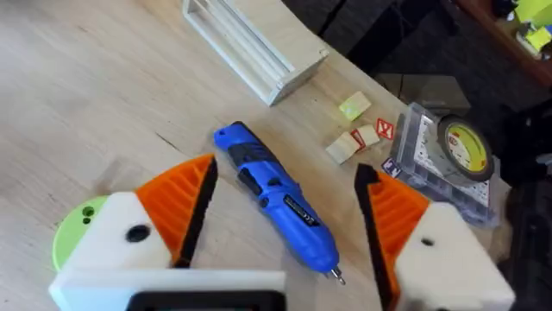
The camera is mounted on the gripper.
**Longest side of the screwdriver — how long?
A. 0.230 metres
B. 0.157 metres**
A

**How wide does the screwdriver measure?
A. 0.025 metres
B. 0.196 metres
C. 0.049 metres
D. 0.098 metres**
C

